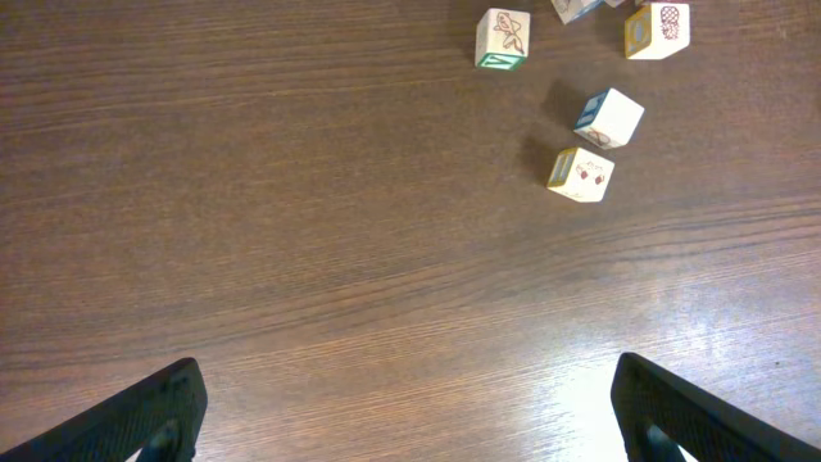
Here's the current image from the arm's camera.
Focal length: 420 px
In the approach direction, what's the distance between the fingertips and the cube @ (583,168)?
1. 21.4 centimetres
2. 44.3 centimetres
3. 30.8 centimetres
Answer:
1
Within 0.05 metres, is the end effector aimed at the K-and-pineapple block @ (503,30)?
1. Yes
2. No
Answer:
2
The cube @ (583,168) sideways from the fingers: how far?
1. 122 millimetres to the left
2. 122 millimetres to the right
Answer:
2
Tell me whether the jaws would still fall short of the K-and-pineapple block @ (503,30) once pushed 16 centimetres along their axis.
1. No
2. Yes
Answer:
2
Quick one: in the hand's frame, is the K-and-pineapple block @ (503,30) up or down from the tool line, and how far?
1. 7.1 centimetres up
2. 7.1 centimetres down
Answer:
1
